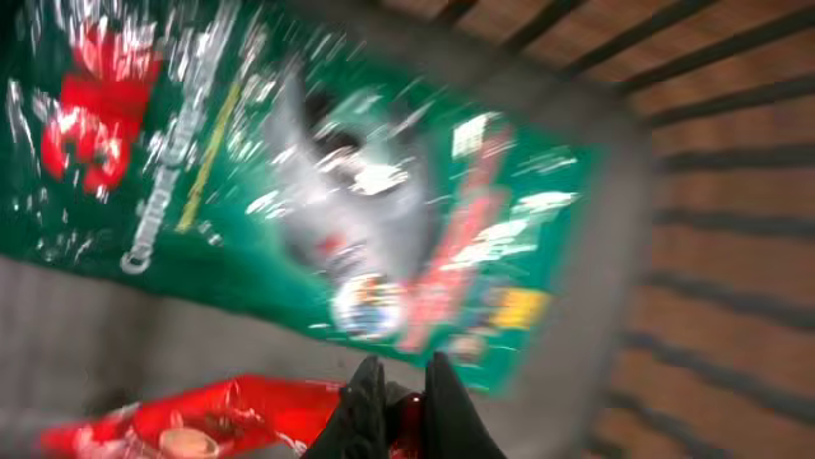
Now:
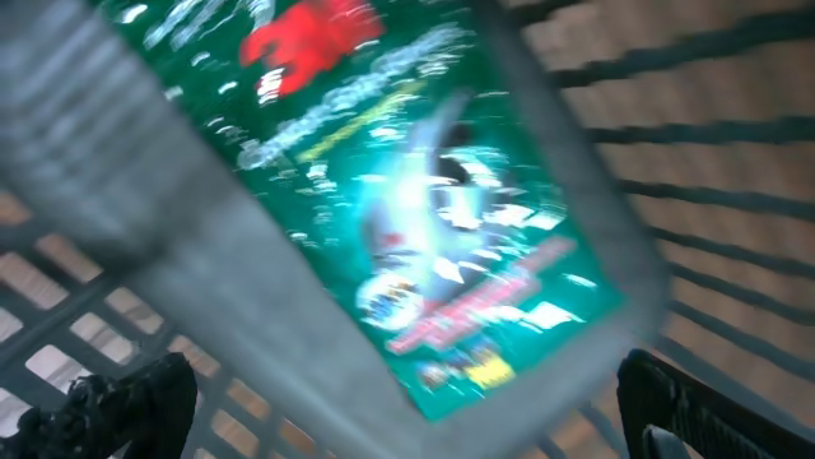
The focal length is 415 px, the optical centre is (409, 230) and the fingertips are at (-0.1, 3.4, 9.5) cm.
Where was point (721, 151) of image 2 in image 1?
out of view
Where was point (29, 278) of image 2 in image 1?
out of view
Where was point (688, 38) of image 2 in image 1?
out of view
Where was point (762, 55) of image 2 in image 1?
out of view
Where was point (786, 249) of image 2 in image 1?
out of view
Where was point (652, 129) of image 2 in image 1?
out of view
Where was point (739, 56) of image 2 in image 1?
out of view
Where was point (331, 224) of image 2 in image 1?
[260, 272]
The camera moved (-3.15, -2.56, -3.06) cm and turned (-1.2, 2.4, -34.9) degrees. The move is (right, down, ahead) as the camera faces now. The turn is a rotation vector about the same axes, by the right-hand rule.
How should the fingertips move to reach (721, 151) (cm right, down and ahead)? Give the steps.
Same point in image 1: out of view, so can't triangulate
Depth ≈ 15.9 cm
Right of the camera ≈ 12.1 cm
Down from the camera ≈ -3.1 cm
From the fingertips = (right, down, depth) - fingertips = (12.1, -3.1, 15.9) - (-0.1, 3.4, 9.5) = (12.2, -6.5, 6.4) cm
Between the fingers? no
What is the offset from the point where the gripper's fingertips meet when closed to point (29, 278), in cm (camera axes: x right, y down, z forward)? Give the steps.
Same point in image 1: out of view, so can't triangulate
Depth ≈ 16.1 cm
Right of the camera ≈ -14.9 cm
Down from the camera ≈ 1.9 cm
From the fingertips = (right, down, depth) - fingertips = (-14.9, 1.9, 16.1) - (-0.1, 3.4, 9.5) = (-14.8, -1.5, 6.6) cm
Between the fingers? no
